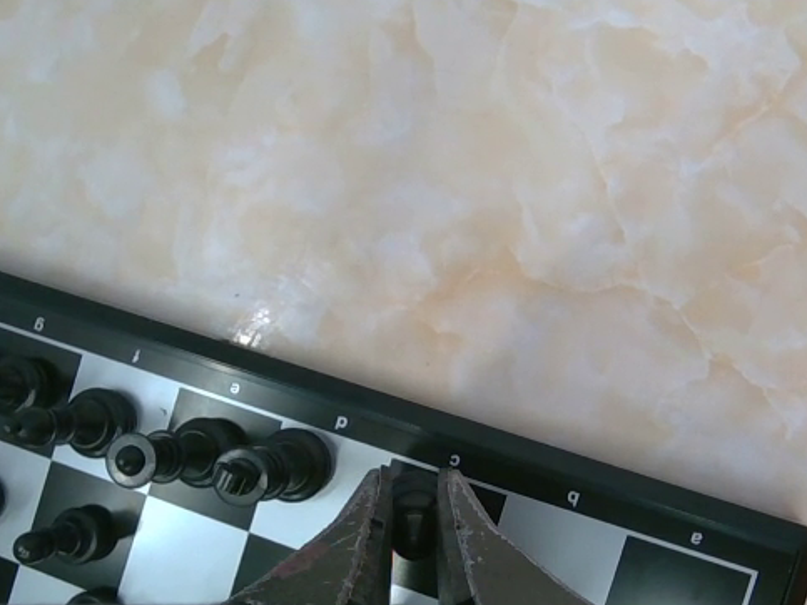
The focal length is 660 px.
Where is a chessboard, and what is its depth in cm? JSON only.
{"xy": [644, 547], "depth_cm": 16.4}
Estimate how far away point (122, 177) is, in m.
0.205
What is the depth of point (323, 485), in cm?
17.2
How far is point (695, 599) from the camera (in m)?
0.162
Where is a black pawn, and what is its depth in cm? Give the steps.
Pixel: (79, 535)
Edge pixels: (13, 552), (113, 527)
Span in the image = √((113 − 13)² + (552 − 527)²) = 103 px
Actual span ≈ 2.5 cm
Distance from the camera = focal length × actual span / span in the image = 660 × 2.5 / 103 = 16.0 cm
